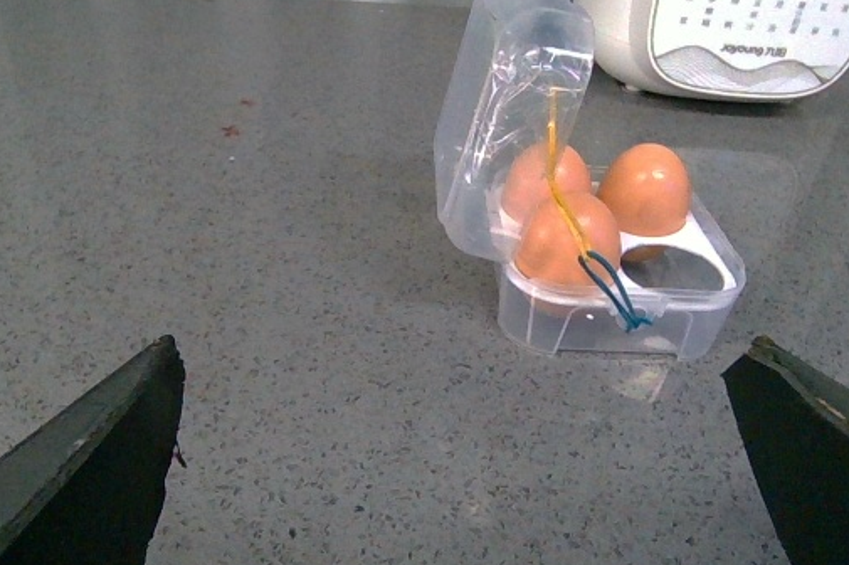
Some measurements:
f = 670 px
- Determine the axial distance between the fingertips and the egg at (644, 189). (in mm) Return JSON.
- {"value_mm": 180}
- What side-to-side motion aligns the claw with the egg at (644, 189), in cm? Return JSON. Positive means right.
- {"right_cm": 9.9}
